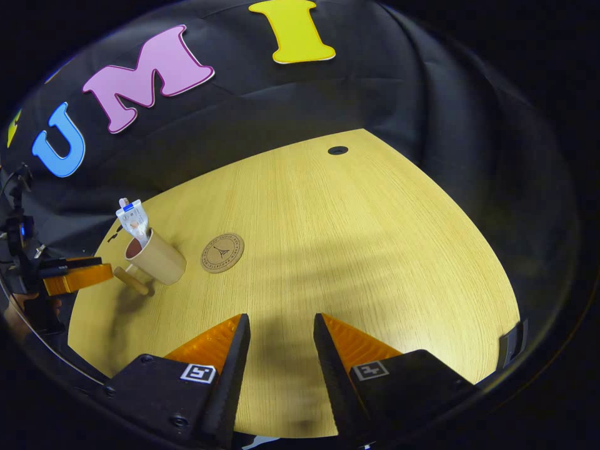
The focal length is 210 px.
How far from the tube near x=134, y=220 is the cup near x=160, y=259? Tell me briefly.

Around 3.6 inches, point to point.

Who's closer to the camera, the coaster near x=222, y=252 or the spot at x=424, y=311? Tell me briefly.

It looks like the spot at x=424, y=311 is nearer.

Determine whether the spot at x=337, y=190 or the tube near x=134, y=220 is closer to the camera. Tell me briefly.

Should be the tube near x=134, y=220.

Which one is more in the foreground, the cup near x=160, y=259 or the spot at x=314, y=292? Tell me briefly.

Going with the spot at x=314, y=292.

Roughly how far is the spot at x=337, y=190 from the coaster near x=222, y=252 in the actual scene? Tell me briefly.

Straight line: 9.7 inches.

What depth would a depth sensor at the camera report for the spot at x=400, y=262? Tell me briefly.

About 9.1 inches from the camera.

